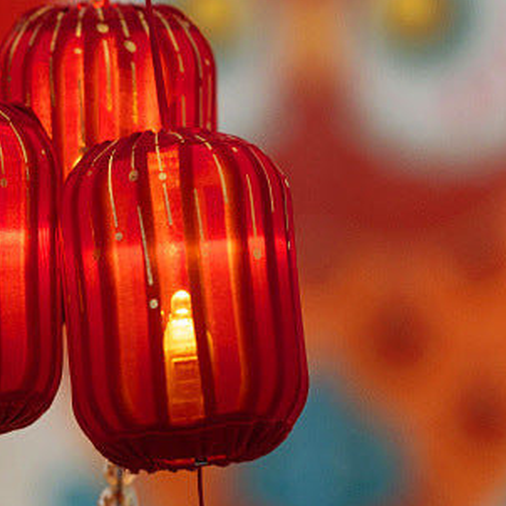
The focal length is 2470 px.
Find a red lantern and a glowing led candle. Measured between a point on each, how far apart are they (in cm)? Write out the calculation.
Red lantern: pixel (181, 300), depth ≈ 66.3 cm
Glowing led candle: pixel (181, 361), depth ≈ 65.7 cm
Offset across the image ≈ 1.6 cm
Depth offset = 66.3 − 65.7 = 0.6 cm
Total distance = √(offset across the image² + depth offset²) = √(1.6² + 0.6²) = 1.7 cm
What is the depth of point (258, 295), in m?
0.666
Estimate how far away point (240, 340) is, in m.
0.660
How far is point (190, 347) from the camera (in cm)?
65.8
